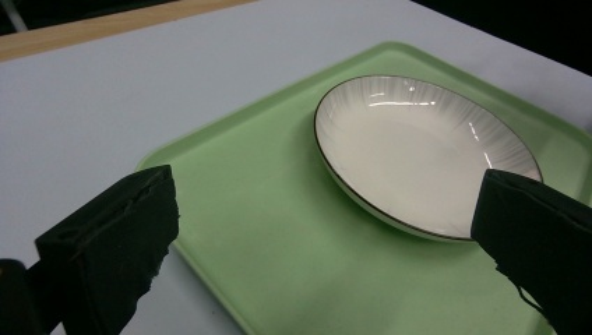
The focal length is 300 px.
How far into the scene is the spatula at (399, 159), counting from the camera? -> Not visible
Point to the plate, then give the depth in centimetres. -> (419, 150), 27.4cm
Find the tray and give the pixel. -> (259, 231)
